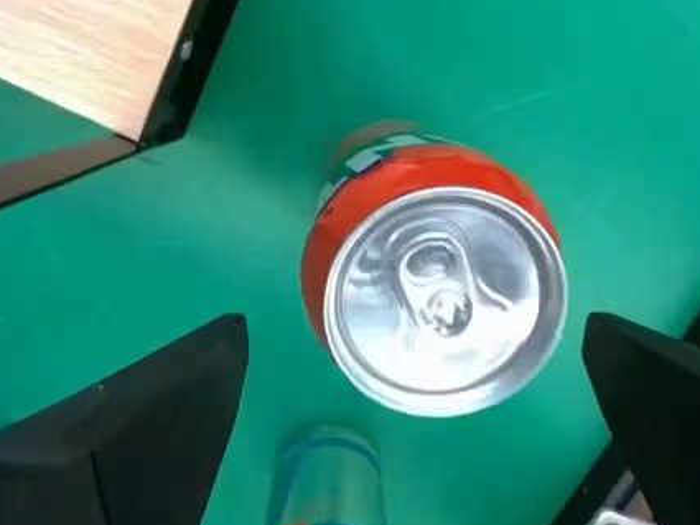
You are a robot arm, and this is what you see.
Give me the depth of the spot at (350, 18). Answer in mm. 213
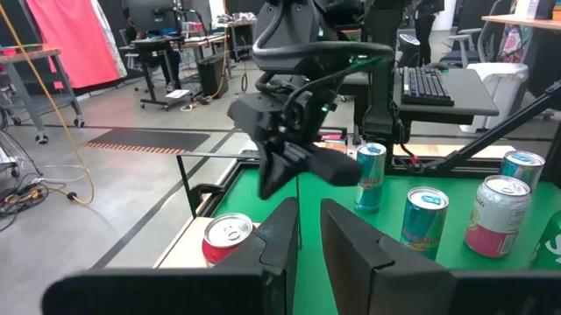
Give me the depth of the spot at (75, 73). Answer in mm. 4509
